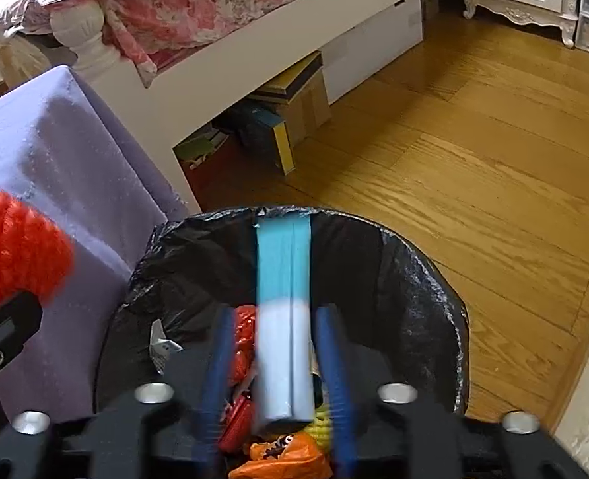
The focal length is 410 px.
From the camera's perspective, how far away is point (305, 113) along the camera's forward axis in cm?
108.2

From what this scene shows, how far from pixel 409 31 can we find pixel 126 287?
4.729ft

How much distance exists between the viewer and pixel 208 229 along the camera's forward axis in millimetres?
352

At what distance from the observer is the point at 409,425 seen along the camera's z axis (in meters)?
0.071

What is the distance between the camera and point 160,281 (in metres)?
0.335

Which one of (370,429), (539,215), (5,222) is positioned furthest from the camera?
(539,215)

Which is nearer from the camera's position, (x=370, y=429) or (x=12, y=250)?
(x=370, y=429)

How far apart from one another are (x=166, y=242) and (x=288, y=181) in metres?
0.733

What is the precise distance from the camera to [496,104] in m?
1.127

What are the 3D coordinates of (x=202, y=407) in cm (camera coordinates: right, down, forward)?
(-1.9, 3.5, 7.8)

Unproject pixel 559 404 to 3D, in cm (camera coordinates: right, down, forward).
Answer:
(48.0, 30.3, 58.0)

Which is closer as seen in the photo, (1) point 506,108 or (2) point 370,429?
(2) point 370,429

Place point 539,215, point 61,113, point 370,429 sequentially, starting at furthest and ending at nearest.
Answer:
1. point 539,215
2. point 61,113
3. point 370,429

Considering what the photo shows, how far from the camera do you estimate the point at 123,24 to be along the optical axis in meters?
0.583

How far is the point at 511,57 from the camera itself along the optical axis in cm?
129.0

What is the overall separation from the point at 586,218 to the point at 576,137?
0.329 meters

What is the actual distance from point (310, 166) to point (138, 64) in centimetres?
55.9

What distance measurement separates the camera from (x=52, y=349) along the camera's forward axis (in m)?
0.233

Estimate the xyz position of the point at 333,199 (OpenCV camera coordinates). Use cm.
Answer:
(9.4, -9.6, 98.6)

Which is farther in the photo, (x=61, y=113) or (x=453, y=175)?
(x=453, y=175)

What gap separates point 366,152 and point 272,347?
40.20 inches

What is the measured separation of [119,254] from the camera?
369mm

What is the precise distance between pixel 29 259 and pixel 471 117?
3.983 feet
